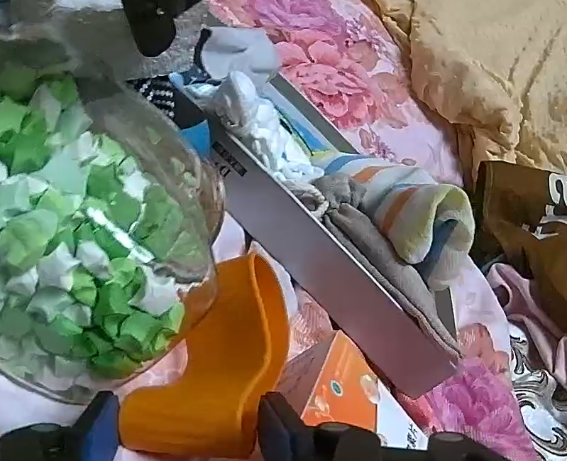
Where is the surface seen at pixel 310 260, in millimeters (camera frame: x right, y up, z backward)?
(15, -17, -298)

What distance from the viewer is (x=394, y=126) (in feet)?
2.124

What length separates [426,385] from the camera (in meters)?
0.308

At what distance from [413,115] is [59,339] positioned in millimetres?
613

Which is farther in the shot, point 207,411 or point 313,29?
point 313,29

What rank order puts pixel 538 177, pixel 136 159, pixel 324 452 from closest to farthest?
pixel 324 452 < pixel 136 159 < pixel 538 177

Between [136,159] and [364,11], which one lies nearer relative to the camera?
[136,159]

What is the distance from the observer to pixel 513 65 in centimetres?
82.9

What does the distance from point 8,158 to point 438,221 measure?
0.735 feet

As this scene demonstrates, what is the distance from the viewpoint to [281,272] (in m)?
0.298

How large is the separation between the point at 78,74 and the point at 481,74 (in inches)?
23.06

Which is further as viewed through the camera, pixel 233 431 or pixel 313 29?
pixel 313 29

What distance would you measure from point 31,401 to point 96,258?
0.051m

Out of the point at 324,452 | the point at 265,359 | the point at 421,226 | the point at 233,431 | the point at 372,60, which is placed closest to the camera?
the point at 324,452

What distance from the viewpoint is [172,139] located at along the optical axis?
208 mm

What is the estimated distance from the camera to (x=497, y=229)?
61.1cm

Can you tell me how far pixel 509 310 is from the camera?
1.768ft

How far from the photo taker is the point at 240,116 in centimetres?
27.3

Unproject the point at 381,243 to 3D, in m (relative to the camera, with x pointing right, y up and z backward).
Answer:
(0.058, -0.007, -0.306)

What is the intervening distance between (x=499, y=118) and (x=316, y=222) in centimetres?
46.9

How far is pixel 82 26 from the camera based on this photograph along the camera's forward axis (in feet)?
0.614

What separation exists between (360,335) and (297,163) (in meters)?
0.113

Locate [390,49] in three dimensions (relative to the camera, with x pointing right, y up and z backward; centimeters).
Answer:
(15.6, 25.3, -70.1)
